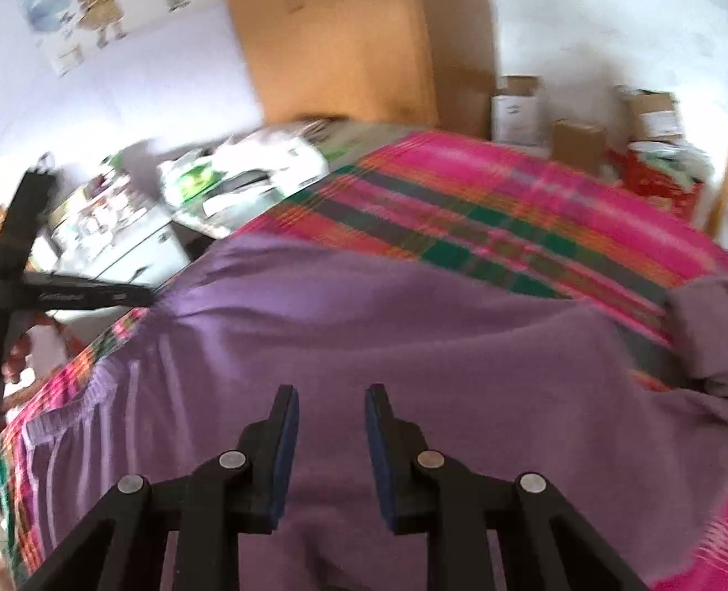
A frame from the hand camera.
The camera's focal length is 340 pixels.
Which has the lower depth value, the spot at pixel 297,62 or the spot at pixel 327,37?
Pretty sure it's the spot at pixel 327,37.

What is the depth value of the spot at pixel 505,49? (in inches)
I'd say 38.2 in.

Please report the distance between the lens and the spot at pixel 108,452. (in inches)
Roughly 6.8 in.

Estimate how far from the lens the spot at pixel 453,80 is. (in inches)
The camera is 33.2 in from the spot at pixel 453,80.

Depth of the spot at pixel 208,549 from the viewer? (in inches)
Roughly 1.7 in.

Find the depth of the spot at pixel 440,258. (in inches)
The camera is 10.9 in from the spot at pixel 440,258.

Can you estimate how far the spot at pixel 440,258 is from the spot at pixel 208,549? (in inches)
roughly 10.3 in

